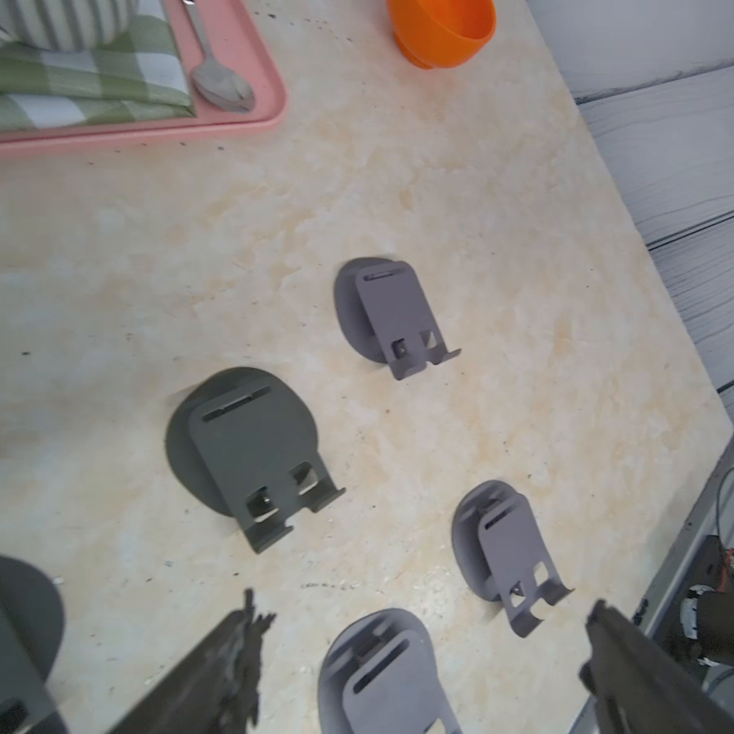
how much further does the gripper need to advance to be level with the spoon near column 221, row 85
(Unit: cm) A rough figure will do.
Around 28 centimetres forward.
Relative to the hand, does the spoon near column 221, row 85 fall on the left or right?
Left for the spoon near column 221, row 85.
